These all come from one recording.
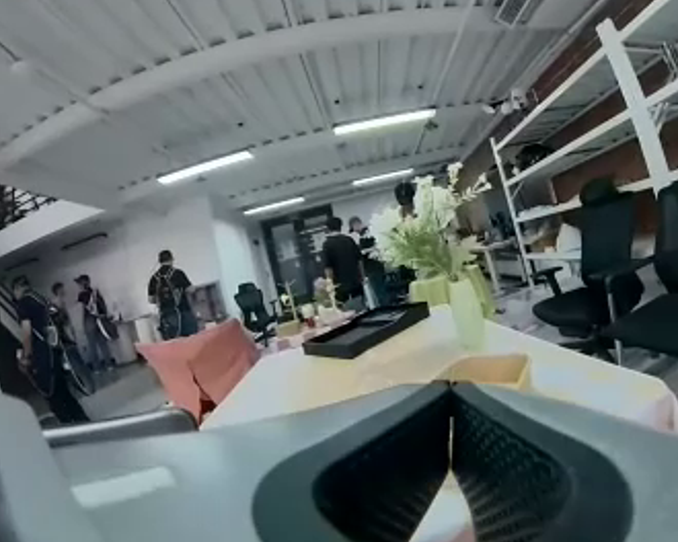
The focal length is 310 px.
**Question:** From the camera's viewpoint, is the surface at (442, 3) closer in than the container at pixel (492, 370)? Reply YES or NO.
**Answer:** NO

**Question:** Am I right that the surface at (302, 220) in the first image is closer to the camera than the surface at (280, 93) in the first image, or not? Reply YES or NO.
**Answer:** NO

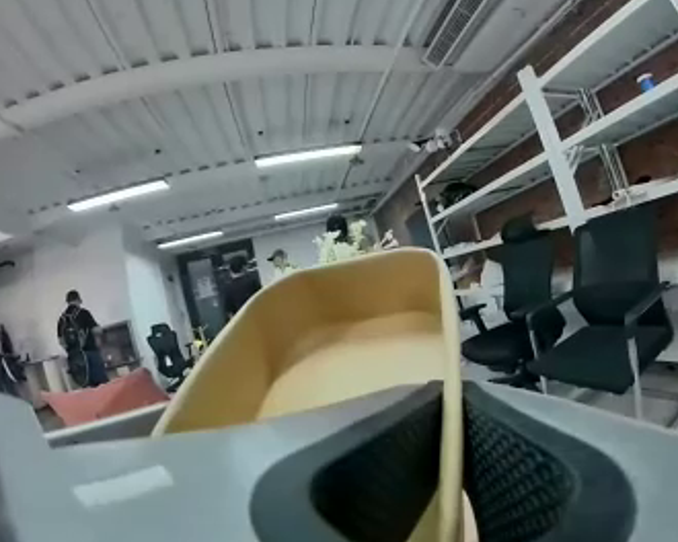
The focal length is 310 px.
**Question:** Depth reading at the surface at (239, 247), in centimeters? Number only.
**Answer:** 561.6

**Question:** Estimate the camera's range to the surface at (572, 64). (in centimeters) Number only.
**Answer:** 111.2

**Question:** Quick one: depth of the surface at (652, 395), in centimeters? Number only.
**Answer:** 97.7

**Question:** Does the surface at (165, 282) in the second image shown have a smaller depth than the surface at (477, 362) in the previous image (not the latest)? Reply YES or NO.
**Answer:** NO

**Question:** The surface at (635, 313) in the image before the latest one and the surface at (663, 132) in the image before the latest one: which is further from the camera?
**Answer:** surface at (663, 132) in the image before the latest one

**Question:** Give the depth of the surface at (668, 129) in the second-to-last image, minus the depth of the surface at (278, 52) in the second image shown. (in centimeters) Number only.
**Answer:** -99.9

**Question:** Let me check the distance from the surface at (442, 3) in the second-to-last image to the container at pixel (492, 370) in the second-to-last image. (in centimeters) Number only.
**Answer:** 279.0

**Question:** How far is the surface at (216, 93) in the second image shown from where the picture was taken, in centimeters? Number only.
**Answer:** 265.9

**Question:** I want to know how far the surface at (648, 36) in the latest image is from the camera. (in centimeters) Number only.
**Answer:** 77.8

